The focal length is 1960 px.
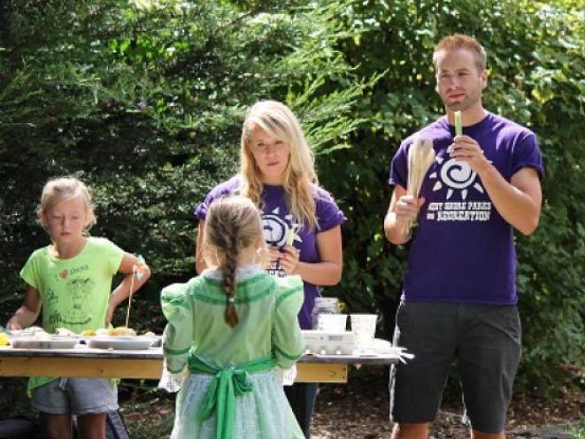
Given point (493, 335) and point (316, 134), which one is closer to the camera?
point (493, 335)

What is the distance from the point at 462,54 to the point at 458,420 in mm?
4879

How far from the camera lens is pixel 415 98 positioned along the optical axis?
1077 centimetres

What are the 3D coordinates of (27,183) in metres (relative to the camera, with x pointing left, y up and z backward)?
(1.13, 0.15, -8.39)

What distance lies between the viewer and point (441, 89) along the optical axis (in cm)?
640

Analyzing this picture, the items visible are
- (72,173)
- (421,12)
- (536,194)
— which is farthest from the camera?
(421,12)

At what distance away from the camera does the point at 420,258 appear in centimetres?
636

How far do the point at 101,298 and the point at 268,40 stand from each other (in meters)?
2.55

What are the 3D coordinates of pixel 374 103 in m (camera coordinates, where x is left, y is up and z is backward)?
(-0.46, 0.65, -10.92)

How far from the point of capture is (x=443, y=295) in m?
6.26

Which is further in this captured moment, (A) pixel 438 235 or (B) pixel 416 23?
(B) pixel 416 23

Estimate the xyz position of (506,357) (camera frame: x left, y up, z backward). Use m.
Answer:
(-0.68, -0.44, -6.25)

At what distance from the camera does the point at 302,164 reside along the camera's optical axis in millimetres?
6132

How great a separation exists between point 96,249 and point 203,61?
2129mm

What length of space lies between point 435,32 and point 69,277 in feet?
13.9

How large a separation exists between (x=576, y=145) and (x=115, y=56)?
358 cm

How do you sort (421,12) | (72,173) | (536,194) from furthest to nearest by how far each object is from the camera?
1. (421,12)
2. (72,173)
3. (536,194)

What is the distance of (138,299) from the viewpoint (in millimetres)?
9112

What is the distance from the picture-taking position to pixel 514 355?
6309 millimetres

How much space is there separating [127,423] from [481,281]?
11.2 ft

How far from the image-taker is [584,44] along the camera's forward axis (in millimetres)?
11294

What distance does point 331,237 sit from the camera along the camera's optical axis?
6.21 metres

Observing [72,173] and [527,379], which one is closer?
[72,173]
